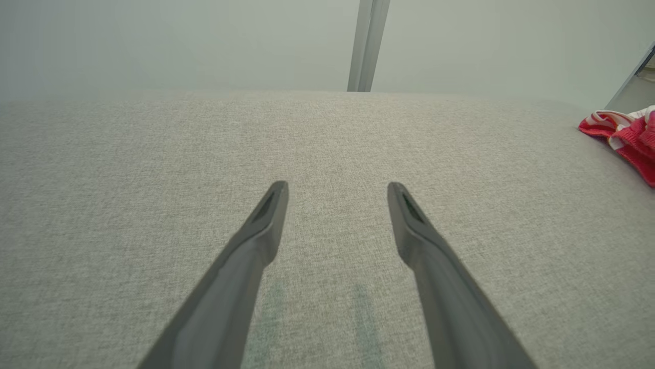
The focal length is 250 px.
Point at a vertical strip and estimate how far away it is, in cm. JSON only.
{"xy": [367, 45], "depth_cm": 63.3}
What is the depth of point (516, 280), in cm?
15.7
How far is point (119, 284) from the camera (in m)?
0.131
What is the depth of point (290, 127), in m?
0.267
